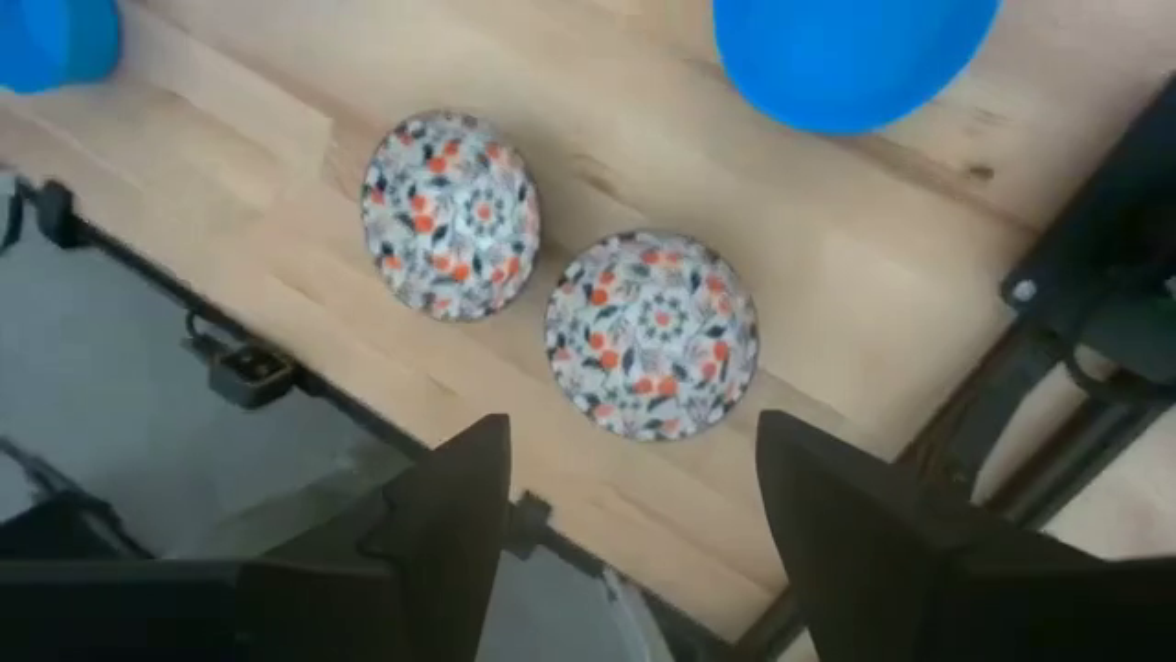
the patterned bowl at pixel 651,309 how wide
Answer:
Approx. 0.116 m.
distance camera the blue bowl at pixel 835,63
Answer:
Approx. 0.304 m.
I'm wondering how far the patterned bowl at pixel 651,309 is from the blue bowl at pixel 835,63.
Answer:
Approx. 0.159 m.
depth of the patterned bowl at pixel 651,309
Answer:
Approx. 0.311 m.
